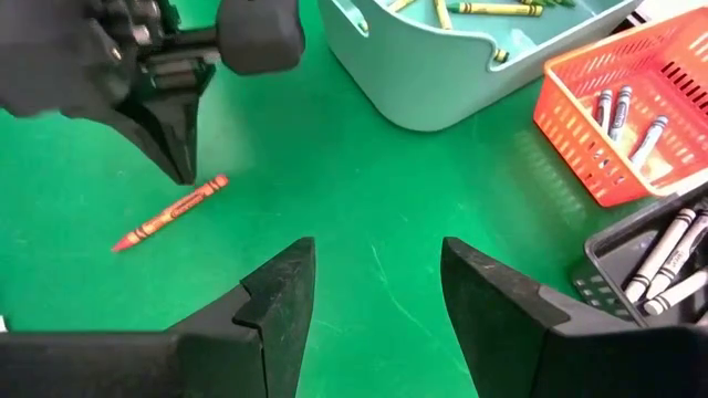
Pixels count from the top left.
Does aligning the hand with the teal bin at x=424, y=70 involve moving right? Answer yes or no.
yes
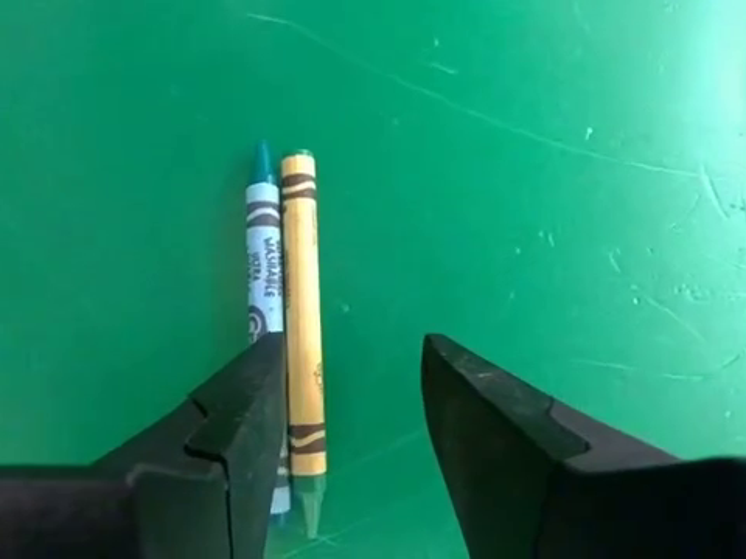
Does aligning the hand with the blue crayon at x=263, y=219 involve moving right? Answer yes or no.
no
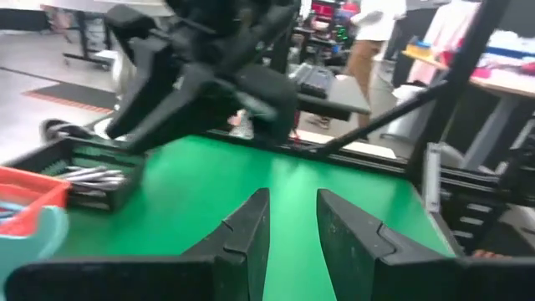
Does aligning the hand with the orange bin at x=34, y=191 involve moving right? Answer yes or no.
no
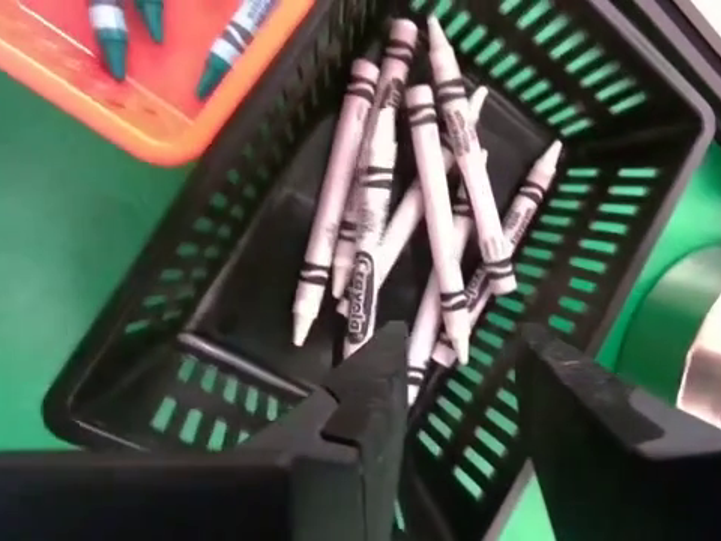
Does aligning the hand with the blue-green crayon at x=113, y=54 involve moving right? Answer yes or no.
no
